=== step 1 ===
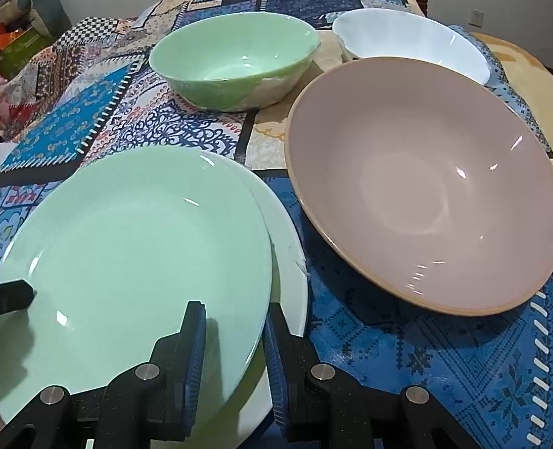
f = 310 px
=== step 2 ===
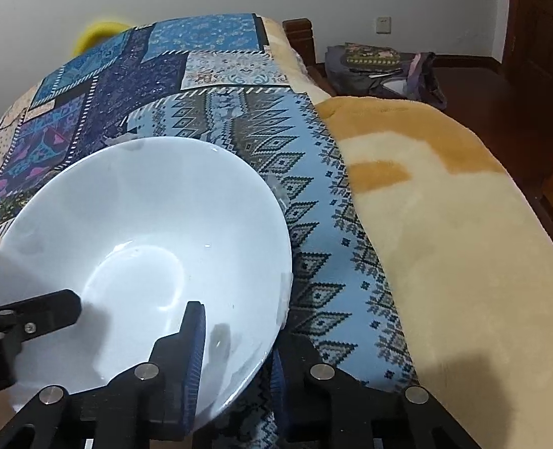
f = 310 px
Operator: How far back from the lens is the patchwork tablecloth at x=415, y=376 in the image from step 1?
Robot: It's 119 millimeters away.
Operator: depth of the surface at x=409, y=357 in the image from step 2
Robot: Looks like 99 millimeters.
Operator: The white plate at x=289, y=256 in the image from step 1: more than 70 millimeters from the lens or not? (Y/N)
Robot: Y
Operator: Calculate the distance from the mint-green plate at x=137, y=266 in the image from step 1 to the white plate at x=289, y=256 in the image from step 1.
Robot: That's roughly 75 millimeters.
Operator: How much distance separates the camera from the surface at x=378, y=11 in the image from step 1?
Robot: That's 257 millimeters.
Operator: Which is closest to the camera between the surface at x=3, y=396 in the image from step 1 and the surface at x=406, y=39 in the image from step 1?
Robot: Looks like the surface at x=3, y=396 in the image from step 1.
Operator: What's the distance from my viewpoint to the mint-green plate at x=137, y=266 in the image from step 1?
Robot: 144 millimeters, roughly.
